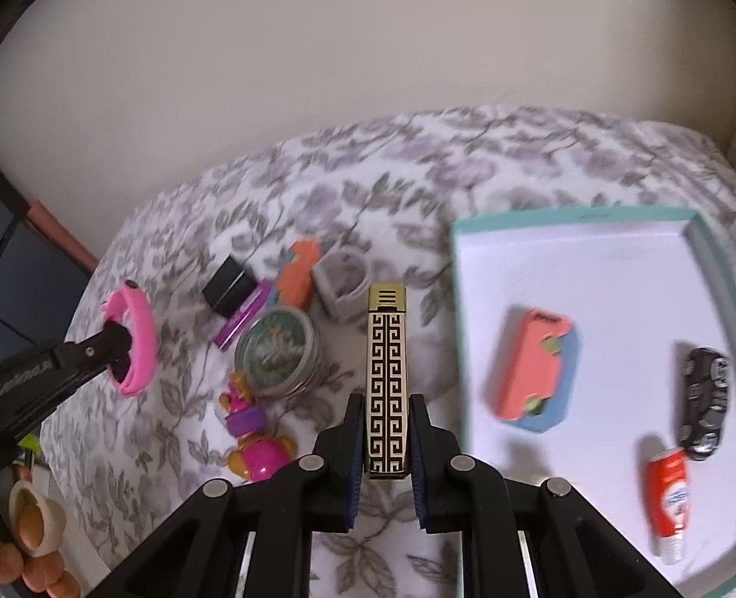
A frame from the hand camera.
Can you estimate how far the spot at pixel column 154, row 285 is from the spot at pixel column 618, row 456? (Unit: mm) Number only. 553
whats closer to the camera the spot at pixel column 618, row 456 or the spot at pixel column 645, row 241 spot at pixel column 618, row 456
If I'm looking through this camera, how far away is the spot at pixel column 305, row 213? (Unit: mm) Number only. 331
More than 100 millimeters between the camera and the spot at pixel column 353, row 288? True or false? True
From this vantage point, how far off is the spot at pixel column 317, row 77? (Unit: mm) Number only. 374
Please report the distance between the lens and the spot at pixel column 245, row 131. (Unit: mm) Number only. 476
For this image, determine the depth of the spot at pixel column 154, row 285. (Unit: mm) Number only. 395
